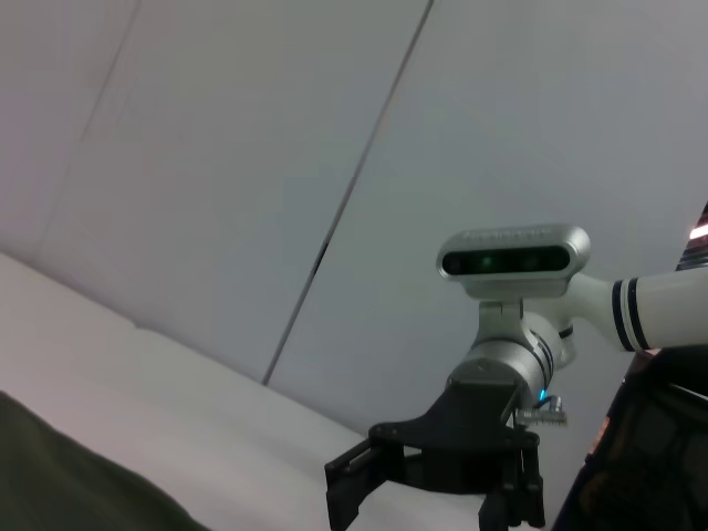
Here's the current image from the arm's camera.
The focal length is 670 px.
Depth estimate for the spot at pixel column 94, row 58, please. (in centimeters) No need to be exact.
Around 95 centimeters.

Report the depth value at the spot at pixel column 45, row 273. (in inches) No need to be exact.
Its depth is about 38 inches.

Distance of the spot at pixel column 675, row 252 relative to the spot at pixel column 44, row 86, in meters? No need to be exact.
Approximately 0.86 meters.

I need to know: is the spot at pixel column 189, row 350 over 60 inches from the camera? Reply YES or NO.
NO

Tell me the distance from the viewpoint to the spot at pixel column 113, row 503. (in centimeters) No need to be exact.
The spot at pixel column 113, row 503 sits about 44 centimeters away.

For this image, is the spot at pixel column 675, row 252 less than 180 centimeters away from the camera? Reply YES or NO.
YES

